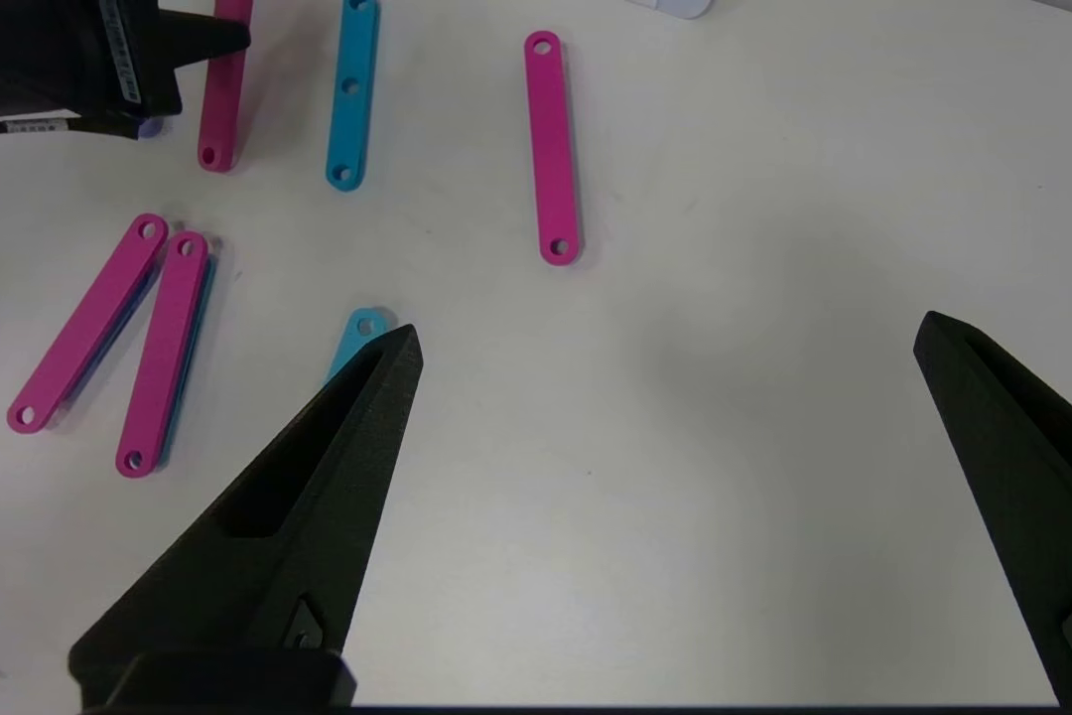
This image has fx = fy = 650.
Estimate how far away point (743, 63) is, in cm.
35.7
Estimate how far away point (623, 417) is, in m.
0.327
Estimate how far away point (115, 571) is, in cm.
32.5
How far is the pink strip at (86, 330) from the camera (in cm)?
32.8
